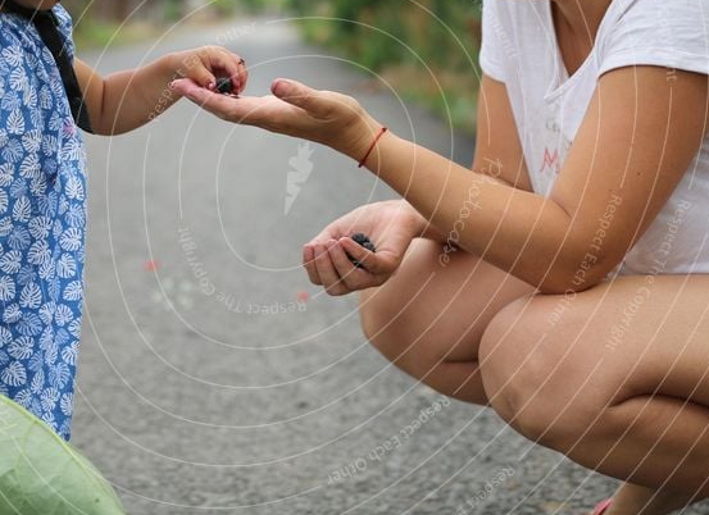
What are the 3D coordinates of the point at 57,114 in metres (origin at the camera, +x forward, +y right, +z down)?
(1.55, -0.39, -0.19)

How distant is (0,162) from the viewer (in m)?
1.47

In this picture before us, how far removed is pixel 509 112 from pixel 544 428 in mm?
564

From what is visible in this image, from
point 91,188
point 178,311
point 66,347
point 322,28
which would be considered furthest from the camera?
point 322,28

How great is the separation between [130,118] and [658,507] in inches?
37.2

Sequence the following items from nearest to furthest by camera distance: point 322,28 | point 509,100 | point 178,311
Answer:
1. point 509,100
2. point 178,311
3. point 322,28

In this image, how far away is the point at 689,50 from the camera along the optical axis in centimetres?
143

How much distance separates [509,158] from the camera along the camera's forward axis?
1.91 meters

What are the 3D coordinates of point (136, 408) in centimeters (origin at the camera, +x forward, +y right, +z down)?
(247, -45, 31)

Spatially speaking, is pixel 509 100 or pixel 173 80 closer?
pixel 173 80

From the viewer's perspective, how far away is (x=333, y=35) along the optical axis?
9694 mm

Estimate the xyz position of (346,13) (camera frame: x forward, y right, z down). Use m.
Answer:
(9.72, -0.06, -1.99)

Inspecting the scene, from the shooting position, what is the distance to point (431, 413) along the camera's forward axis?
252 centimetres

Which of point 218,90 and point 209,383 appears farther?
point 209,383

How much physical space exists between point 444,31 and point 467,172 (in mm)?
4448

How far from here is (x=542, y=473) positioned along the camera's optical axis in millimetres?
2184

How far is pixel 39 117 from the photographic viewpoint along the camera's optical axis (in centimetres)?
151

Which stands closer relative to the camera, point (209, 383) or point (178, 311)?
point (209, 383)

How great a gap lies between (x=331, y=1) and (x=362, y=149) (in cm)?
943

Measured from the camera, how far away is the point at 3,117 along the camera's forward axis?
146 centimetres

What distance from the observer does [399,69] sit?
26.4 feet

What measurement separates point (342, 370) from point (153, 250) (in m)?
1.24

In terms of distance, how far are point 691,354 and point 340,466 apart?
35.0 inches
